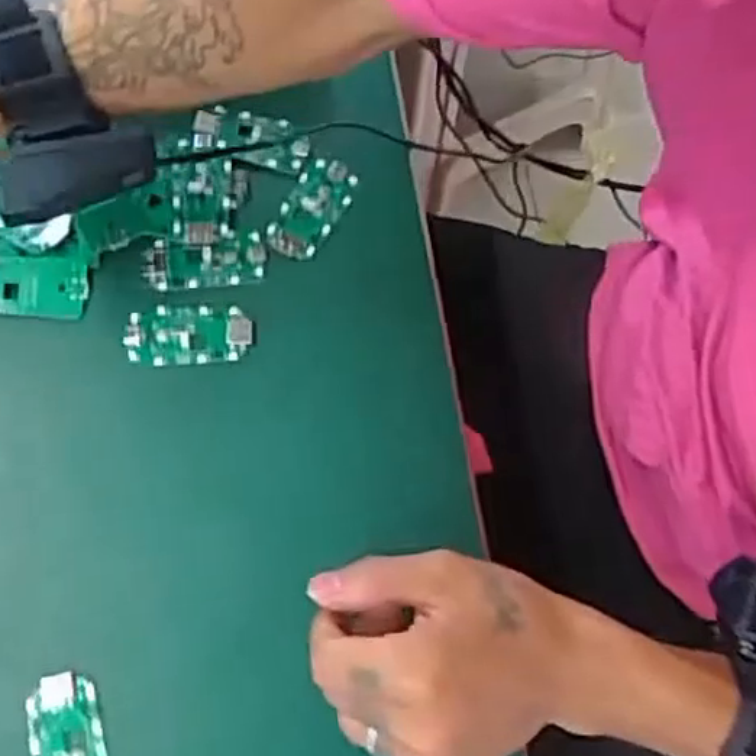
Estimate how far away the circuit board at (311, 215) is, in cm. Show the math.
Edges: (341, 162), (284, 257)
True size: about 6.2 cm
Size in the image = sqrt((341 - 284)^2 + (257 - 162)^2) = 111 px
Focal length: about 880 px
Distance = focal length * true size / size in the image = 880 * 6.2 / 111 = 49.2 cm
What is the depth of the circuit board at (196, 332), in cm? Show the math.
Edges: (123, 335), (254, 335)
True size: about 6.8 cm
Size in the image = 254 - 123 = 131 px
Distance = focal length * true size / size in the image = 880 * 6.8 / 131 = 45.7 cm
